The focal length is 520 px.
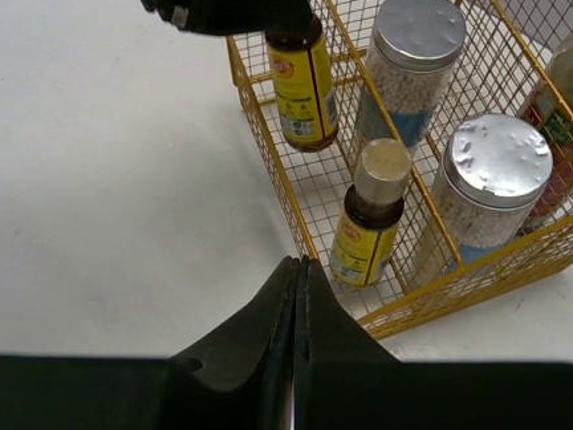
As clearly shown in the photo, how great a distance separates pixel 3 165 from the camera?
1.638ft

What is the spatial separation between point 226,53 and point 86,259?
0.819 feet

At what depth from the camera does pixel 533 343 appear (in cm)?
41.4

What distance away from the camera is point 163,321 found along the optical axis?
0.433 meters

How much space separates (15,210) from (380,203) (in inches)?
13.85

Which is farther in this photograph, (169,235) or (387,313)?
(169,235)

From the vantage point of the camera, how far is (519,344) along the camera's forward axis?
41.4cm

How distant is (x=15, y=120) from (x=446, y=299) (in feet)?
1.431

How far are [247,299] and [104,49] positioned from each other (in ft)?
1.021

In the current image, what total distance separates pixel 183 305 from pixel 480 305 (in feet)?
0.817

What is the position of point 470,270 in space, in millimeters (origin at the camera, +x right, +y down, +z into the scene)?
(102, 31, 283)

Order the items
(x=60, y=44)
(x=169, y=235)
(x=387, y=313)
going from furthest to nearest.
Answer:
(x=60, y=44), (x=169, y=235), (x=387, y=313)

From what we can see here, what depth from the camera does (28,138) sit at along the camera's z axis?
511 millimetres

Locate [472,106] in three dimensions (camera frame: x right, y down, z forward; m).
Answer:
(0.184, -0.107, 0.501)

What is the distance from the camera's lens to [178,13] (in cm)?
23.5

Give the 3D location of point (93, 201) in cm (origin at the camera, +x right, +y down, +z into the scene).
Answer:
(-17.4, -1.3, 48.1)

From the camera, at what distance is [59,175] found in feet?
1.616

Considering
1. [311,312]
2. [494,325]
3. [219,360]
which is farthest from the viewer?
[494,325]

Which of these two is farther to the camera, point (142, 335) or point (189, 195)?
point (189, 195)

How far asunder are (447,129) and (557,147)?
205 millimetres

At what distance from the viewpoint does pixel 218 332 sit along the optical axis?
0.093m

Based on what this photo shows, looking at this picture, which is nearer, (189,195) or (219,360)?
(219,360)

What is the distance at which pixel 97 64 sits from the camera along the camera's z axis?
0.545 metres
